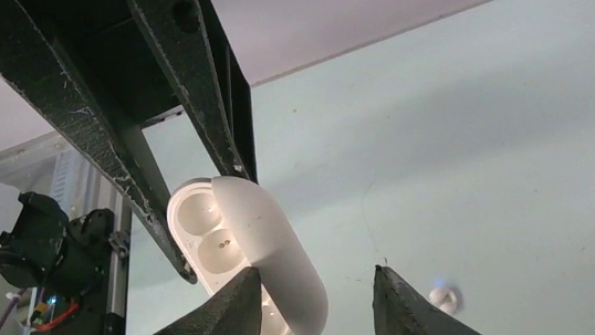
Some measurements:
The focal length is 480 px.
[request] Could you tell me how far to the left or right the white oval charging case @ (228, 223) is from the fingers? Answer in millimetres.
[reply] 28 mm to the left
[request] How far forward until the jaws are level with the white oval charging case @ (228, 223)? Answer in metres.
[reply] 0.013 m
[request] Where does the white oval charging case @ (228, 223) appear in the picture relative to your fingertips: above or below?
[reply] above
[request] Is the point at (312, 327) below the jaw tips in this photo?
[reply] yes
